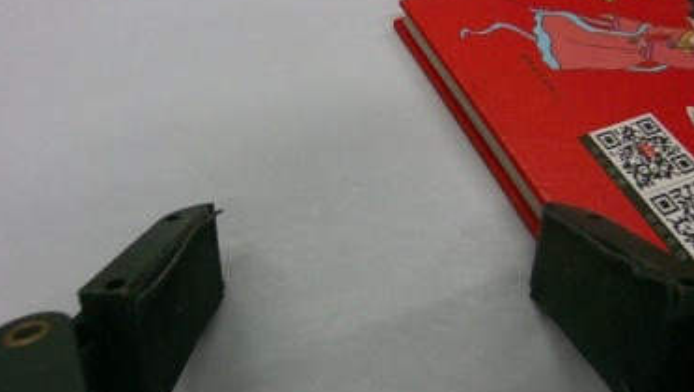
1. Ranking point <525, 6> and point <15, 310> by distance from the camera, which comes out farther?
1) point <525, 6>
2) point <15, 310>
1
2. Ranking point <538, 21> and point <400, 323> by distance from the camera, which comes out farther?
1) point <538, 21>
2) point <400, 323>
1
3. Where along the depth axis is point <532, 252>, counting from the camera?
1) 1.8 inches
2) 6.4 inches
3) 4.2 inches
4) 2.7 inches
3
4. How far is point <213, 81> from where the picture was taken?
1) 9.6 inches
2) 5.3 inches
2
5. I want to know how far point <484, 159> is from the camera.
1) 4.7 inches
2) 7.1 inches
1
